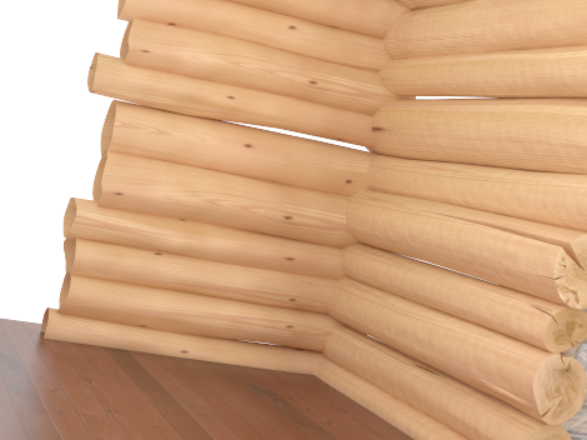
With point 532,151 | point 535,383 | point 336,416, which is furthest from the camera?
point 336,416

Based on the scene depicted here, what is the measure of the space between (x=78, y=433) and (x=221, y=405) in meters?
1.61

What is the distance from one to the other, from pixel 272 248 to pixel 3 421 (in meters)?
3.63

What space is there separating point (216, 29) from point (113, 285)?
2243 mm

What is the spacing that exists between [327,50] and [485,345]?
3.19 m

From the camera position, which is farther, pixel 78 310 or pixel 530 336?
pixel 78 310

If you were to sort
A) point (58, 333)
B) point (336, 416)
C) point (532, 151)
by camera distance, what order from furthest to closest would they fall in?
point (58, 333), point (336, 416), point (532, 151)

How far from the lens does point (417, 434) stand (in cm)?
775

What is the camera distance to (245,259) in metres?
9.24

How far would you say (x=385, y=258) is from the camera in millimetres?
8895

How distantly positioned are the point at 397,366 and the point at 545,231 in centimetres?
192

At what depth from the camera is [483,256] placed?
7.33m

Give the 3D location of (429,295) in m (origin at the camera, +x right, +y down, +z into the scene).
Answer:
(0.97, 0.54, 8.05)

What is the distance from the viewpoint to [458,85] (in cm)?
828

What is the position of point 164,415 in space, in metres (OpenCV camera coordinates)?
(-0.81, 1.23, 6.99)

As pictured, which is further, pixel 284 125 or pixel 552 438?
pixel 284 125

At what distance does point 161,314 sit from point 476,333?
2781 mm

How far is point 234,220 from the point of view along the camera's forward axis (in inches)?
360

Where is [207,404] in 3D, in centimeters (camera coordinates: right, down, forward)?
(-58, 125, 757)

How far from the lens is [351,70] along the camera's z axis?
371 inches

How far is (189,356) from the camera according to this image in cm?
914

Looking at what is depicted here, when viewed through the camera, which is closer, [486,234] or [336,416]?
[486,234]

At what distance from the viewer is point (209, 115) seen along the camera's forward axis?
913 cm
